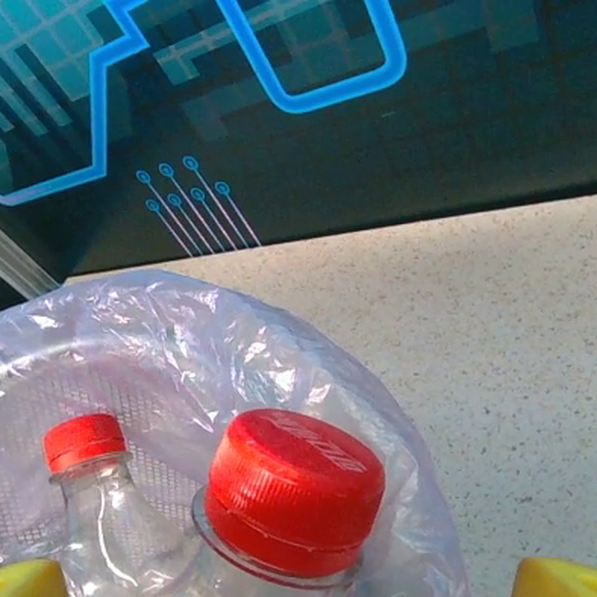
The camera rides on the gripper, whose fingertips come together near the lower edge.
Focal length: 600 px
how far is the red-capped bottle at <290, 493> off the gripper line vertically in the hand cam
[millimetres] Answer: up 13 mm
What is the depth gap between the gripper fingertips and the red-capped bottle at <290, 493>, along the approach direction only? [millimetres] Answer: about 8 mm
